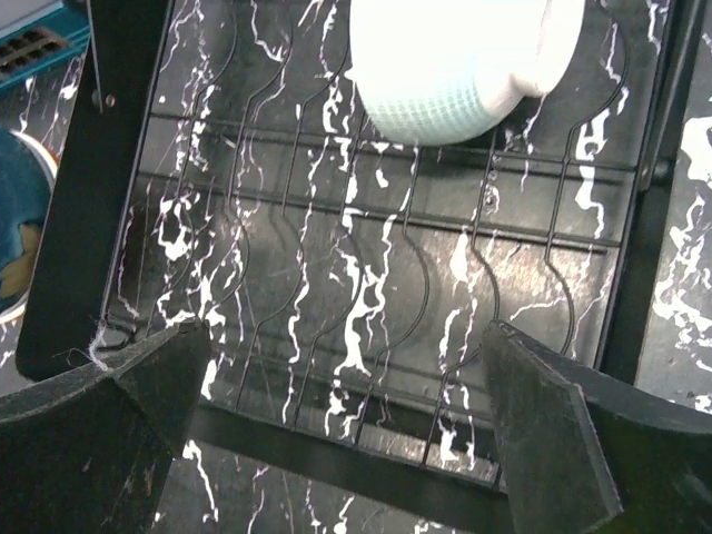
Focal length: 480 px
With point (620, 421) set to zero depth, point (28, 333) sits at 0.187 metres.
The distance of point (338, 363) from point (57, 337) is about 0.159 metres.
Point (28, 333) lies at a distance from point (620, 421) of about 0.282 metres.
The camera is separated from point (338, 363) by 0.277 metres.
